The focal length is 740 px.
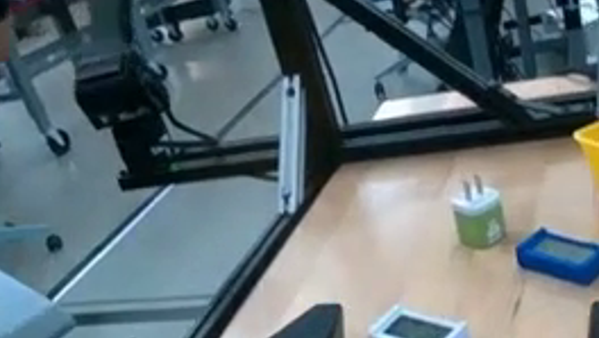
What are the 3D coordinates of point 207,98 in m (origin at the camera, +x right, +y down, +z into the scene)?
(-0.473, -0.373, 4.101)

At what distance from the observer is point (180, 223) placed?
3055 mm

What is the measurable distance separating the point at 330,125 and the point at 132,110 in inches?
9.35

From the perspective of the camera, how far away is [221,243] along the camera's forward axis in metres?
2.75

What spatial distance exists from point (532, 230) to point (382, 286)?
0.433 ft

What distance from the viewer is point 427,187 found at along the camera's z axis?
28.45 inches

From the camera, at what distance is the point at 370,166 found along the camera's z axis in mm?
810

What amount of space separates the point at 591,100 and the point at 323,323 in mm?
724

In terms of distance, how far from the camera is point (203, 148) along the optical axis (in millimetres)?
942

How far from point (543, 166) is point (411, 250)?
0.559 feet

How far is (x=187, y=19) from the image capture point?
18.747 ft

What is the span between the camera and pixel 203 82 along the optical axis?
448.1cm

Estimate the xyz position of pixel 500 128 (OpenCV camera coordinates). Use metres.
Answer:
(0.212, -0.043, 0.757)

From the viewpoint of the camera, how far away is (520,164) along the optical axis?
703 mm

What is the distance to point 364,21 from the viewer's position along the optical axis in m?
0.76

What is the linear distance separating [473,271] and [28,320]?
54.4 cm

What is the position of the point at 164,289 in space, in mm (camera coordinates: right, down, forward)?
(-442, 407, 2542)
